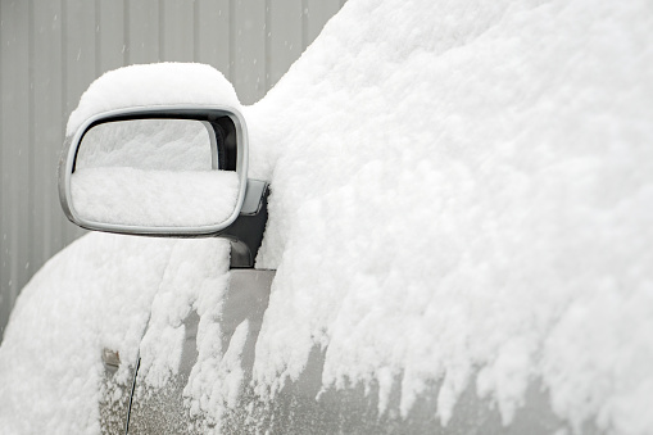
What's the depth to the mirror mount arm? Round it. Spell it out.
one hundred thirty-three centimetres
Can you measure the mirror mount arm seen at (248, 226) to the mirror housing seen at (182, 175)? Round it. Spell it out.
eleven centimetres
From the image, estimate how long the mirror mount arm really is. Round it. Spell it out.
eleven centimetres
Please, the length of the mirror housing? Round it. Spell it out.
twenty-three centimetres
